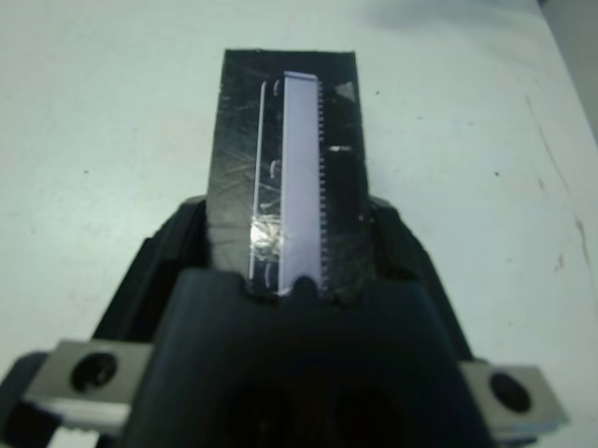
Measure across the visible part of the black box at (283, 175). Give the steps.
Physical size ≈ 5.3 cm
Edge pixels: (210, 175), (365, 175)
Size in the image = 365 - 210 = 155 px
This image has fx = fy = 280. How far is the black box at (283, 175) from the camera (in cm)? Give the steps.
Distance = focal length · physical size / size in the image = 280 · 5.3 / 155 = 9.6 cm
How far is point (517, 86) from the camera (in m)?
0.21
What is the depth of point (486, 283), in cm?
14.6
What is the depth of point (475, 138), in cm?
18.3
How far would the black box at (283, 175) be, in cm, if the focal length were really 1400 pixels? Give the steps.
Distance = focal length · physical size / size in the image = 1400 · 5.3 / 155 = 47.9 cm
